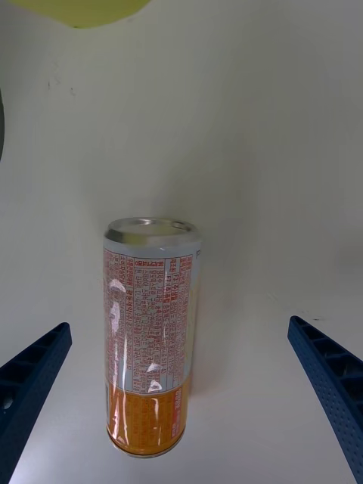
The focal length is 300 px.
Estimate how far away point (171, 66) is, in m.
0.162
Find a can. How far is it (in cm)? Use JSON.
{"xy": [152, 340], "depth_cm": 15.0}
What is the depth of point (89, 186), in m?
0.205
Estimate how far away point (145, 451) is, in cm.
16.8
